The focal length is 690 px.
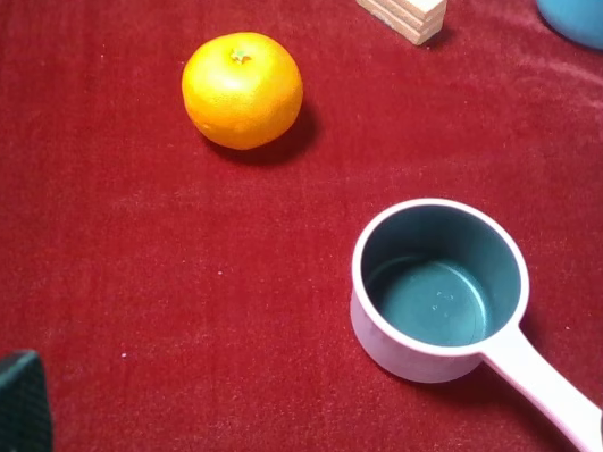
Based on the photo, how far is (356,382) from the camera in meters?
0.376

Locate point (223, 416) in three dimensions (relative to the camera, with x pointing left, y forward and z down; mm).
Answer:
(41, 365, 100)

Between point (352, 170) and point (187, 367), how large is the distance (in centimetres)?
16.4

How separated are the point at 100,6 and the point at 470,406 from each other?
0.386 m

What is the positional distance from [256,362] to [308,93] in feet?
0.651

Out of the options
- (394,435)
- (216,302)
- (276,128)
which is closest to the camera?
(394,435)

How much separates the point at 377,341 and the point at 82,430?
159mm

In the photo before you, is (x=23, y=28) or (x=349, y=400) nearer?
(x=349, y=400)

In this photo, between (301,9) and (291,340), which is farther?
(301,9)

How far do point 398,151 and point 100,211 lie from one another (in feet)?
0.640

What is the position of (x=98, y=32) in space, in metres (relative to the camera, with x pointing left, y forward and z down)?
(0.149, 0.508, -0.142)

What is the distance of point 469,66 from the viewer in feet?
1.640

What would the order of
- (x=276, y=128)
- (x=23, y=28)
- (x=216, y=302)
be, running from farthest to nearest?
1. (x=23, y=28)
2. (x=276, y=128)
3. (x=216, y=302)

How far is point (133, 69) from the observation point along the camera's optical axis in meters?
0.489

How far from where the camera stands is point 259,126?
42.4 cm

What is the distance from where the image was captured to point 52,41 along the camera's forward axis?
1.644 feet

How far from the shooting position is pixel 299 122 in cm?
46.9

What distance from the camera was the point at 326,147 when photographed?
45.9 centimetres

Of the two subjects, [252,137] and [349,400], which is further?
[252,137]

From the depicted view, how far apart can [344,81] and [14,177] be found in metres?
0.230

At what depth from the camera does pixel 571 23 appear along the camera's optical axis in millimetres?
499

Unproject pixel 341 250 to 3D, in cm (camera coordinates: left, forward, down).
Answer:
(-2.4, 41.8, 1.5)

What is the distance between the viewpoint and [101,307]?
0.395 metres
